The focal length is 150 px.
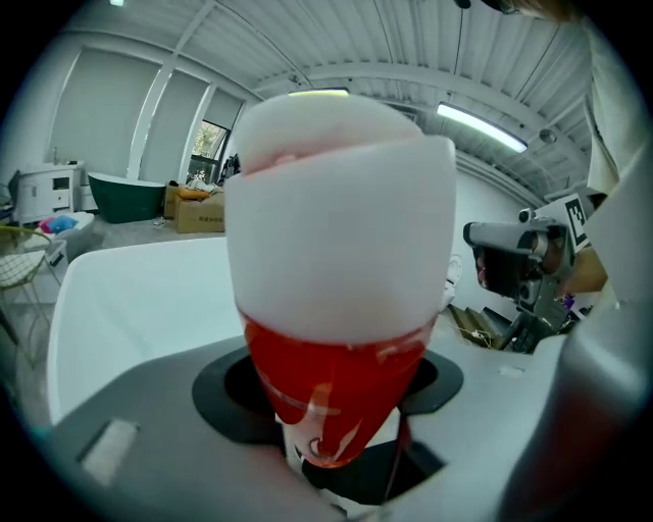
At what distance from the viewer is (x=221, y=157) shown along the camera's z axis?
97.55 inches

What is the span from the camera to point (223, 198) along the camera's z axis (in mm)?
1824

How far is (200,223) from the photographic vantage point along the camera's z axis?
171.6 cm

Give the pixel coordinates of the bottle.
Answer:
(342, 256)

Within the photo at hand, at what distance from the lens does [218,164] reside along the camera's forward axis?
2535mm

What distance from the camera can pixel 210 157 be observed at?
2379 mm

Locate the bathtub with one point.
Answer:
[127,200]

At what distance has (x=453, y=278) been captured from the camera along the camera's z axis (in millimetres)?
2319

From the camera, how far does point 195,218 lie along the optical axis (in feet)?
5.34

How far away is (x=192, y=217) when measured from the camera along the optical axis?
1.59 m
